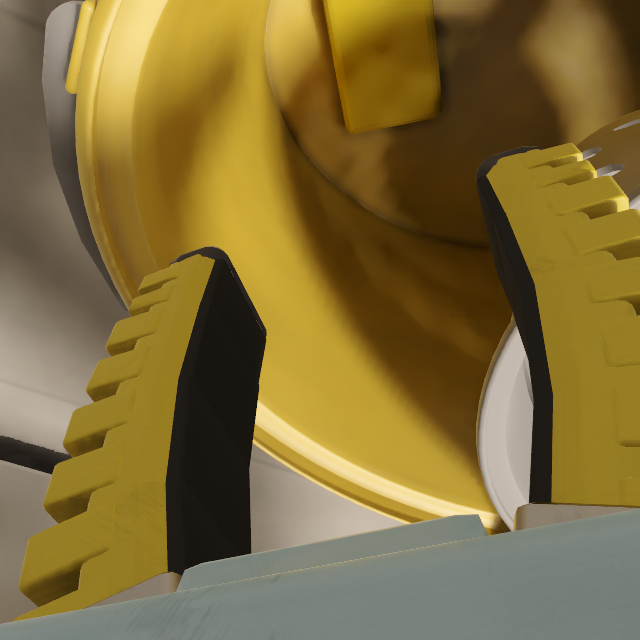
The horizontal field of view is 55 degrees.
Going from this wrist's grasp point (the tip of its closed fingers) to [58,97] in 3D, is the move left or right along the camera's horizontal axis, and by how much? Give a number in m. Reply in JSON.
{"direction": "left", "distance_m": 0.090}

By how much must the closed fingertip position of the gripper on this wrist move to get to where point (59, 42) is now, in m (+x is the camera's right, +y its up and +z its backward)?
(-0.085, 0.069, -0.039)

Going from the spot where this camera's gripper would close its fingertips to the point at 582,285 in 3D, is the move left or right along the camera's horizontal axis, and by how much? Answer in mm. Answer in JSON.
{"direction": "right", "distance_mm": 27}

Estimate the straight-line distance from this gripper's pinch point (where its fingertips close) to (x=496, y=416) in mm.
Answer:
99

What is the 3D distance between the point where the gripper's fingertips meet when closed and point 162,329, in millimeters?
47

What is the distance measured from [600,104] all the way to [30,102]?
1.310 ft

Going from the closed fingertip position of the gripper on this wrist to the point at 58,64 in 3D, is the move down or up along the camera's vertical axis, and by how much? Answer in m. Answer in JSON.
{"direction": "up", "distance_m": 0.064}

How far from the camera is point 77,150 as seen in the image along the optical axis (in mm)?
182

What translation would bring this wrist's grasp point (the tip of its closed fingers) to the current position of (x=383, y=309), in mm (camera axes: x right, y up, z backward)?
(30, -5, -242)

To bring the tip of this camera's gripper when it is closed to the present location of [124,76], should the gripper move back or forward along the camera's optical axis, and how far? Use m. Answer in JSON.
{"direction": "forward", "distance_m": 0.039}

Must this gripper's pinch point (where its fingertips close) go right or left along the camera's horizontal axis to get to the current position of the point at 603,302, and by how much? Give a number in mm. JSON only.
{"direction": "right", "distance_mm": 28}

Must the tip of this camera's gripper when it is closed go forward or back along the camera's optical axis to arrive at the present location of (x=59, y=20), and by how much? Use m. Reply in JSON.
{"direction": "forward", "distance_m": 0.036}

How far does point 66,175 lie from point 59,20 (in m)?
0.048

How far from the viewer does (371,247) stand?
1.418 feet

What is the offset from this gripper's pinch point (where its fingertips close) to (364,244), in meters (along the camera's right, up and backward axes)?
(0.022, 0.041, -0.289)

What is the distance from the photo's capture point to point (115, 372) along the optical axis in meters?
0.110

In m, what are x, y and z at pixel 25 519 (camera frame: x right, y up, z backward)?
(-0.263, -0.178, -0.549)

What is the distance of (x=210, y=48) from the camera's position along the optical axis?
0.264 metres

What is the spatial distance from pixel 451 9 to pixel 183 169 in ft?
0.798

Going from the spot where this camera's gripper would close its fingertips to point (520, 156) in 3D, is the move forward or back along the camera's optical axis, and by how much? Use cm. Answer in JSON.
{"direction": "back", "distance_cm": 1.8}
